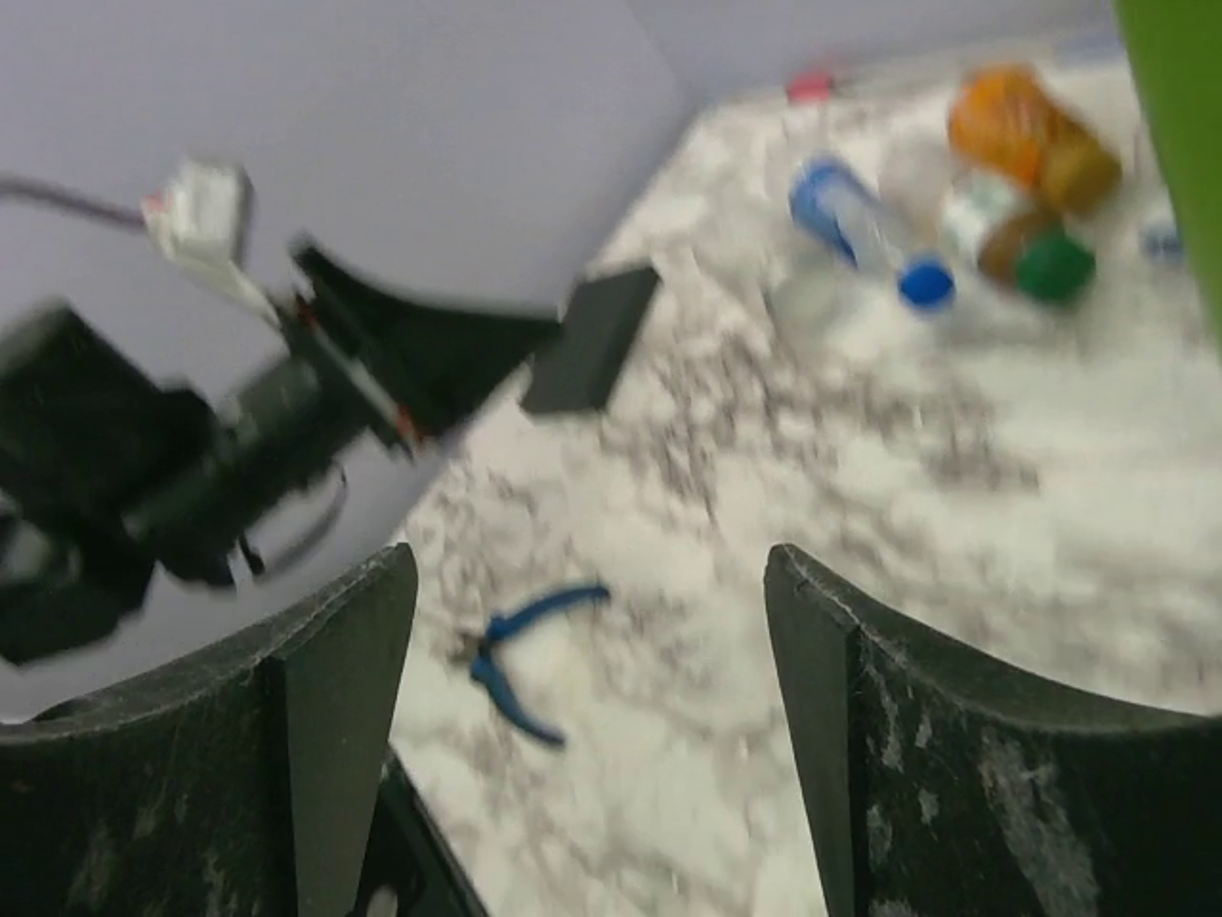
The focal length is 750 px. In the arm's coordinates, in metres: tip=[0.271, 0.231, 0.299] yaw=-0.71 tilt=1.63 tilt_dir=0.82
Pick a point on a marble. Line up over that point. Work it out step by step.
Marble: pixel (1016, 486)
Going straight down, the gripper lands at: (990, 884)
Offset right in the picture ≈ 0.078 m
Offset up in the picture ≈ 0.176 m
Picture right, in the arm's axes = (cos(yaw), sin(yaw)) = (cos(-0.71), sin(-0.71)) = (0.758, -0.652)
Picture up, in the arm's axes = (-sin(yaw), cos(yaw)) = (0.652, 0.758)
Move = offset right × picture right + offset up × picture up = 0.078 × (0.758, -0.652) + 0.176 × (0.652, 0.758) = (0.174, 0.083) m
Target = tip + move = (0.271, 0.231) + (0.174, 0.083) = (0.445, 0.314) m
Distance to move = √(0.174² + 0.083²) = 0.193 m
Lined up already (within 0.02 m)? 0.193 ≥ 0.02, so no
